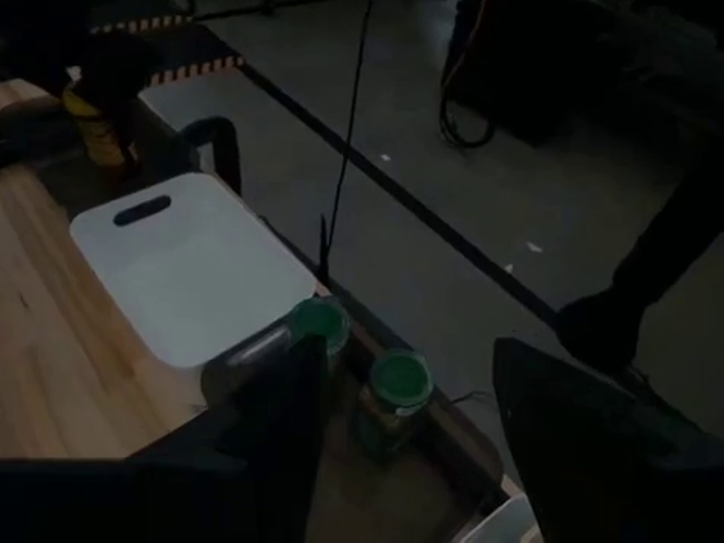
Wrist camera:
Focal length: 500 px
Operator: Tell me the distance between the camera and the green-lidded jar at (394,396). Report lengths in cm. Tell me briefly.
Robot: I'd say 33.2cm.
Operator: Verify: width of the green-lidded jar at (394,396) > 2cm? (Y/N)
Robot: Y
